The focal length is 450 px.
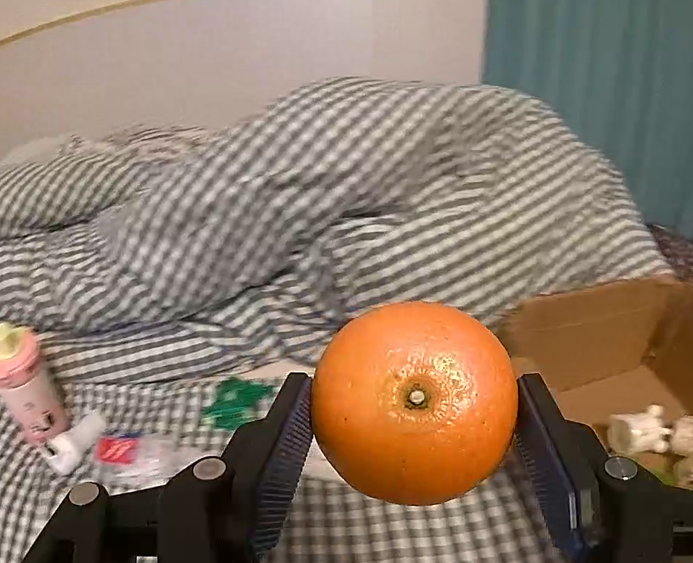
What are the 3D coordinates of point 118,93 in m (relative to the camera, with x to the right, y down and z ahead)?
(-0.726, -0.564, 1.169)

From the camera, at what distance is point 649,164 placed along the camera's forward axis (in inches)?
59.50

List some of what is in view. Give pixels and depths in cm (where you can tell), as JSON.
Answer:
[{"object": "pink bottle", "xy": [24, 385]}, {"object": "bunched checked duvet", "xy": [284, 214], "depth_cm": 49.3}, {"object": "green packet", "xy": [237, 402], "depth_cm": 50.8}]

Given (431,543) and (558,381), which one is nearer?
(431,543)

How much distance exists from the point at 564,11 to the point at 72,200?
1.499 metres

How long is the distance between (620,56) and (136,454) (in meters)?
1.791

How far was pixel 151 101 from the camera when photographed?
1196mm

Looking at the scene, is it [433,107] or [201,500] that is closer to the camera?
[201,500]

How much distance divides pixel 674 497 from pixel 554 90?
158.5 cm

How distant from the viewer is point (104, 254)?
1.633 feet

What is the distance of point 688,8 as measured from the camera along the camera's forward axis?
1132 millimetres

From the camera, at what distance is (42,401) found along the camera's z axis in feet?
1.463

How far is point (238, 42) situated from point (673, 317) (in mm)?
1247

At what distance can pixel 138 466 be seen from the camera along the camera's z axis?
1.274 ft

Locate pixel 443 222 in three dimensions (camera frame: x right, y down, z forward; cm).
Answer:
(11.4, -7.0, 51.7)

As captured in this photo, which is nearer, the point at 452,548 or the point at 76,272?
the point at 452,548

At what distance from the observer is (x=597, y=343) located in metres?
0.453

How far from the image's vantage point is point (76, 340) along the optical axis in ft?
1.767
